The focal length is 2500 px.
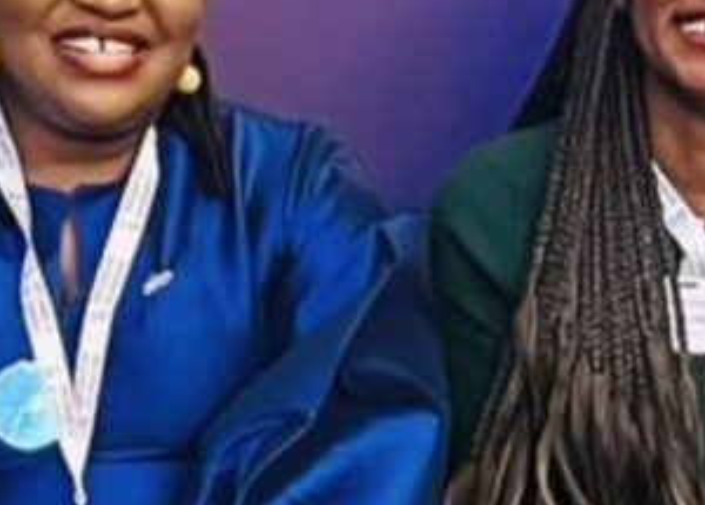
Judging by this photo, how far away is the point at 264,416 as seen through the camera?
2685 mm

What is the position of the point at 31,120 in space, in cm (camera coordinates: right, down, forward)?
(-36, -15, 281)

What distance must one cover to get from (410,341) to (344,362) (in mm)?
97

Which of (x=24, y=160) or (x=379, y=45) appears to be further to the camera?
(x=379, y=45)

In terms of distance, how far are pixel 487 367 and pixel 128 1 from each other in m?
0.61

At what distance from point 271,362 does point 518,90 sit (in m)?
0.80

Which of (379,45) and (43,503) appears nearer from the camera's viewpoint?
(43,503)

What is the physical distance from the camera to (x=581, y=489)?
2.84 metres

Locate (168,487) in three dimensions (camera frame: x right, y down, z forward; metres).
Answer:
(-0.20, 0.26, 2.76)

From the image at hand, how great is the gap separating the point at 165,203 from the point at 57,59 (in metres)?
0.21

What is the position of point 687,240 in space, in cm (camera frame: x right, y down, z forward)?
(38, -1, 288)

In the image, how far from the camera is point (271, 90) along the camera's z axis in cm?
342

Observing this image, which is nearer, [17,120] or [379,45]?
[17,120]

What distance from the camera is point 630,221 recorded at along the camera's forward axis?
2892 mm

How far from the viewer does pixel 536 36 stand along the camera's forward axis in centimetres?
342

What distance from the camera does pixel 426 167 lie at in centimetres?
346

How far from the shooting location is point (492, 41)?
11.2 ft

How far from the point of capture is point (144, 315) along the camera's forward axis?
276 cm

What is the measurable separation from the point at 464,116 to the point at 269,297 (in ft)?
2.36

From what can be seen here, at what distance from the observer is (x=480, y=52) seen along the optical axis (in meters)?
3.42

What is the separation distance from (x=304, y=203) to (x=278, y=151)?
71 mm
